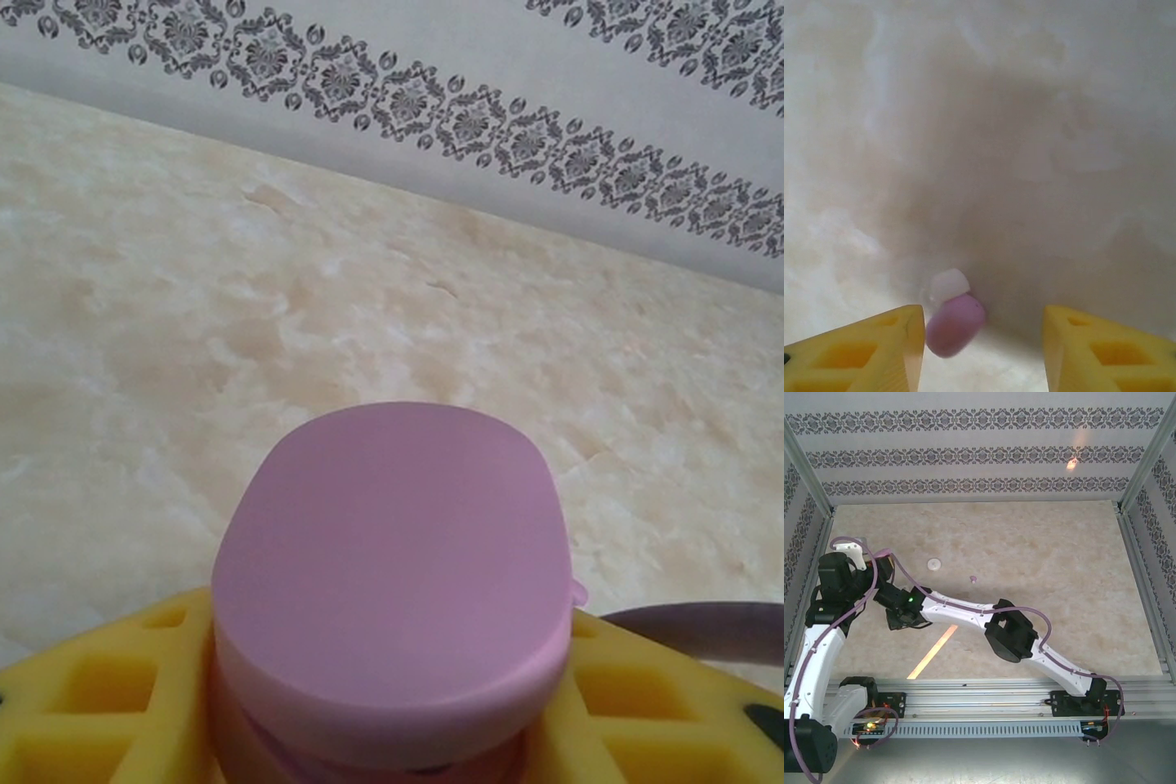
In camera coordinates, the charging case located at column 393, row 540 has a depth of 7.1 cm.
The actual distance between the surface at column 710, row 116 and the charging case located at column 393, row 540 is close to 64.1 cm.
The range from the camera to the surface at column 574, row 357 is 54.8 cm.
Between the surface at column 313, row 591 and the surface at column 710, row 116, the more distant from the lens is the surface at column 710, row 116.
